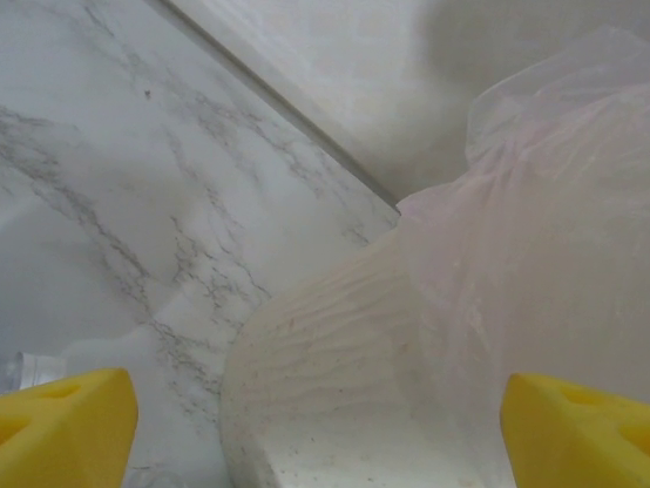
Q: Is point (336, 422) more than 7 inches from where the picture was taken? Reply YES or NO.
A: YES
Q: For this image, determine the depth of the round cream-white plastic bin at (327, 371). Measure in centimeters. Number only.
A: 24.8
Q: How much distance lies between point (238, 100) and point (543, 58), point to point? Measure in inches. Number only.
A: 11.5
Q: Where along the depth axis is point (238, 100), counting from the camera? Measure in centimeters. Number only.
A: 46.0
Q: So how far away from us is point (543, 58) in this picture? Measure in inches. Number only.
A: 16.9
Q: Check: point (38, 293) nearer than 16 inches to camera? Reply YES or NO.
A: YES
